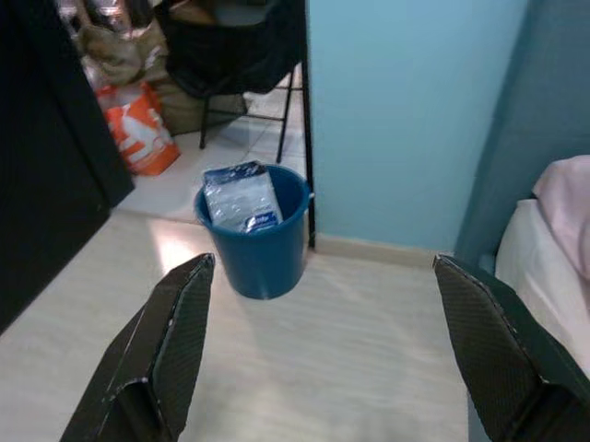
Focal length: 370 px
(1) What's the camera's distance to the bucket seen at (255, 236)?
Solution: 32.6 inches
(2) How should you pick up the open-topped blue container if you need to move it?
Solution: Grip it by the rim and keep it upright so that what's inside doesn't fall out.
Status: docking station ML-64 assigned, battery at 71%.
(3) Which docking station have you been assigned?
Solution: Docking station ML-64.
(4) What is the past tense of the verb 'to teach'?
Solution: Taught.
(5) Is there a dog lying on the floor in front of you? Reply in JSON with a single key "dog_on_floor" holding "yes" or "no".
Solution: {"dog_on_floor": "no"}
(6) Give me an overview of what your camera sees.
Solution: The view shows a pale floor with a blue bin standing near a light blue wall or panel, and two dark gripper fingers in the foreground. Behind the bin are some bags, including an orange and white one, on a light tiled floor. A dark upright surface is on the left, and white and pinkish fabric is on the right.
